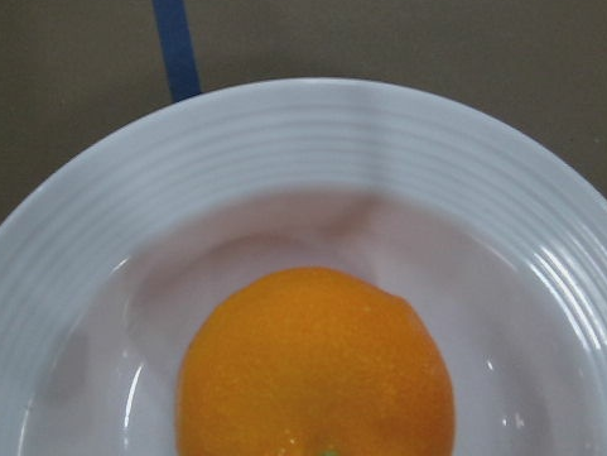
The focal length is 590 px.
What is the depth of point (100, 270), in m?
0.163
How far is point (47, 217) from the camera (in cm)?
15.8
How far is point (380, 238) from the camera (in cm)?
17.7
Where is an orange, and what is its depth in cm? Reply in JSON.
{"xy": [314, 368], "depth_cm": 14.5}
